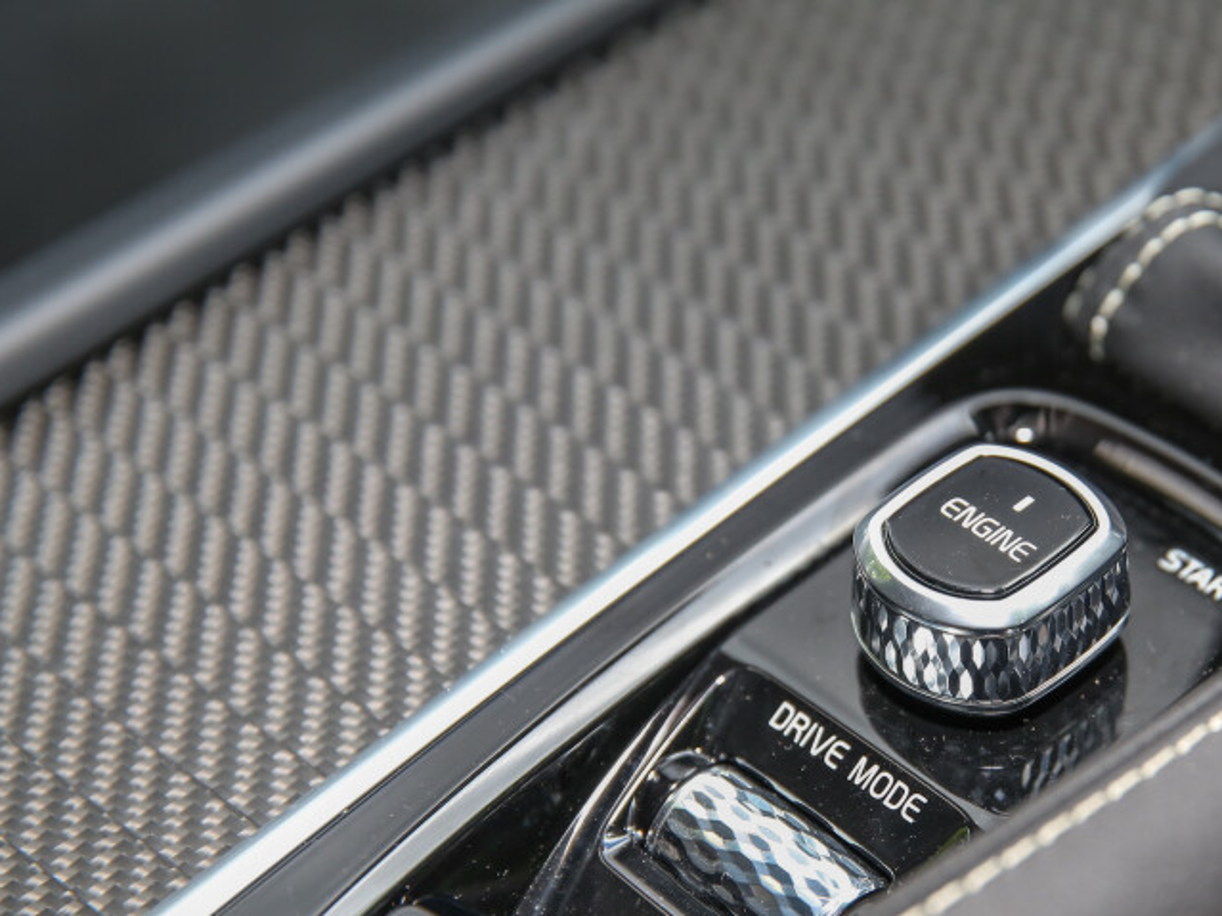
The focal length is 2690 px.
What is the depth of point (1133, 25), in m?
0.48
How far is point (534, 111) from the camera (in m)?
0.47
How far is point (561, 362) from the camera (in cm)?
42.4
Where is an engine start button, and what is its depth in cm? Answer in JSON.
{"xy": [987, 528], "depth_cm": 34.2}
